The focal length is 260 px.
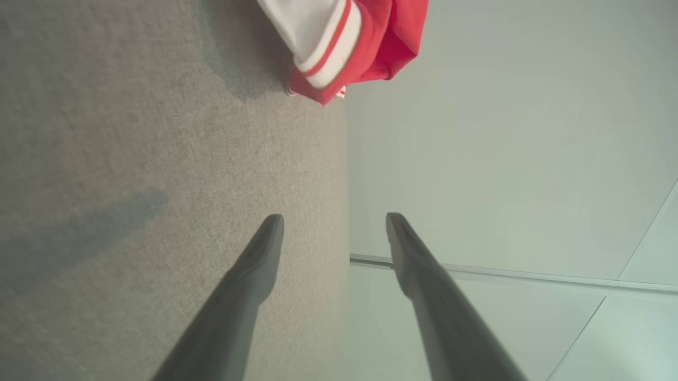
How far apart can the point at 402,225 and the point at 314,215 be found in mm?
174

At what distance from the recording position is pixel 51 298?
0.271ft

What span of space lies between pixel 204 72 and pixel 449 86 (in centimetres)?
66.0

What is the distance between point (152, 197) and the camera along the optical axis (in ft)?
0.351

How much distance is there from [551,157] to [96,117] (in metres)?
0.858

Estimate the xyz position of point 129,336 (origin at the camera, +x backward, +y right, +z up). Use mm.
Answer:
(-109, -89, -66)

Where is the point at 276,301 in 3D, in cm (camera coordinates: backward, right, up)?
(-20.8, -4.8, -9.3)

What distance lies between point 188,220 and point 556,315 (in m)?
1.203

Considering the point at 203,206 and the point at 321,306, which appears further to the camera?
the point at 321,306

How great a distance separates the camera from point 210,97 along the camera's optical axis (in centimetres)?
12.4

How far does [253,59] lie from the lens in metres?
0.149

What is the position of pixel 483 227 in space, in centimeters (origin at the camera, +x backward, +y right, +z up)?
(-81.1, 45.6, -13.5)

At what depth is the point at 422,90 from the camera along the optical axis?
0.671 metres

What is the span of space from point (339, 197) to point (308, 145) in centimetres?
14.4

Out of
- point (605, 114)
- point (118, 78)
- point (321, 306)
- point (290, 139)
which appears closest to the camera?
point (118, 78)

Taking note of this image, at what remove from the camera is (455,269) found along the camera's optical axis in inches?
35.97

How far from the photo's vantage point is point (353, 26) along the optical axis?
12.3cm

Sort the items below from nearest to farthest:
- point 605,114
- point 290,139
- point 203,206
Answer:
point 203,206, point 290,139, point 605,114

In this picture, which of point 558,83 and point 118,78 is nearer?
point 118,78

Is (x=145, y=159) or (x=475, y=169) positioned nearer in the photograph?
(x=145, y=159)

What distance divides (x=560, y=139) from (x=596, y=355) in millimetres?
884

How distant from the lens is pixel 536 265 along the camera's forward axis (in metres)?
0.816

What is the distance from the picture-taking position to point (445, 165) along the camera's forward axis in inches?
29.49
